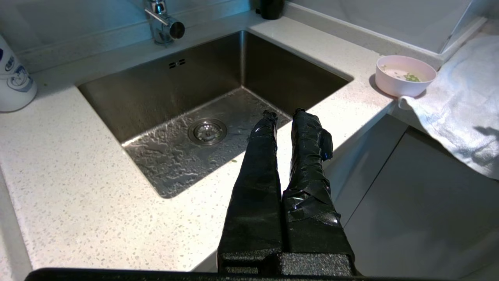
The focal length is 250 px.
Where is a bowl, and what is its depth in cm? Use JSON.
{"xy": [409, 82], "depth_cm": 49.2}
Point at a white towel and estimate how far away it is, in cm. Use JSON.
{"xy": [456, 109], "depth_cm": 50.8}
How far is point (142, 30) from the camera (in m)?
0.668
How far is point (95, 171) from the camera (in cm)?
37.7
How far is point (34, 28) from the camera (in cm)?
52.9
